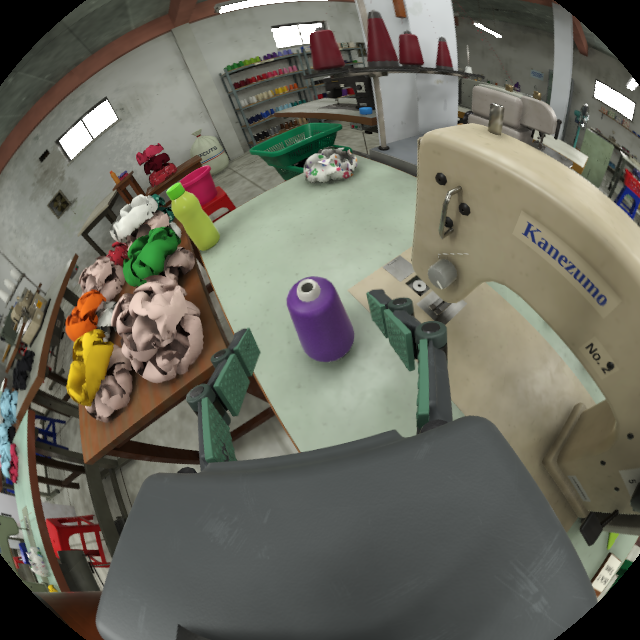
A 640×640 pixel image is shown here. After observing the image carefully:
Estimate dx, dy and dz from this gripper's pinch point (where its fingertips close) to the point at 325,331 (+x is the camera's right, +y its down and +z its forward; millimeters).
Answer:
(12, 2, 66)

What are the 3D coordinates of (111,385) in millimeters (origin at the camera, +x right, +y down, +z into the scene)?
(-470, 148, 379)

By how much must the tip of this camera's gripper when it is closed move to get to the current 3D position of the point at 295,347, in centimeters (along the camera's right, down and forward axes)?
(-2.7, 2.9, 15.3)

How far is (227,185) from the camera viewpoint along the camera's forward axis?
8.232 ft

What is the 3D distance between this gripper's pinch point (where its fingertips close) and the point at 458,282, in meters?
0.144

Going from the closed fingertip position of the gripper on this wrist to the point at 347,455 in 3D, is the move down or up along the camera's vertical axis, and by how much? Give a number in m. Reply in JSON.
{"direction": "down", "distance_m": 0.020}

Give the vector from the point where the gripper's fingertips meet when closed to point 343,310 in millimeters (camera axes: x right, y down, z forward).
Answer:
(31, -19, 77)

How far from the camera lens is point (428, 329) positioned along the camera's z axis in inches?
4.05

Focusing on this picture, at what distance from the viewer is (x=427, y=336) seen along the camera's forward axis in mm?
100

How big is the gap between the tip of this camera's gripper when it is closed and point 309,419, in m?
0.149

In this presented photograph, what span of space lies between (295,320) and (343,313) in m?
0.051

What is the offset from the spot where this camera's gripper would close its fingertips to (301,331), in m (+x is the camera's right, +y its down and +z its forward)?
(-0.013, 0.003, 0.073)

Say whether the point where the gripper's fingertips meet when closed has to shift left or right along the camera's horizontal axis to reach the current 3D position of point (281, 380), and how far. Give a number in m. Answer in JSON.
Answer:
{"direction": "left", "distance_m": 0.044}

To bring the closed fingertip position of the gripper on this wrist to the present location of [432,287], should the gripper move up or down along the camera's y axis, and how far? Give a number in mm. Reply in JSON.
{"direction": "up", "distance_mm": 44}

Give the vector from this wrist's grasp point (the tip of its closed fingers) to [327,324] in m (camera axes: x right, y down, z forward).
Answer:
(0.013, -0.005, 0.059)

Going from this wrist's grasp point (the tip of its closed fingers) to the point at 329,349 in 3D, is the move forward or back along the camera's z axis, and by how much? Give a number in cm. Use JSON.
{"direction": "forward", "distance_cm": 9.3}

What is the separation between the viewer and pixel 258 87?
2432 mm

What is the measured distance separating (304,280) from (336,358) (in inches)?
4.28

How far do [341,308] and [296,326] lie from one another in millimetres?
49

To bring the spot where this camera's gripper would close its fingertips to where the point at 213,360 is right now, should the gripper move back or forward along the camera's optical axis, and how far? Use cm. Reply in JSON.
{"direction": "back", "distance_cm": 2.7}
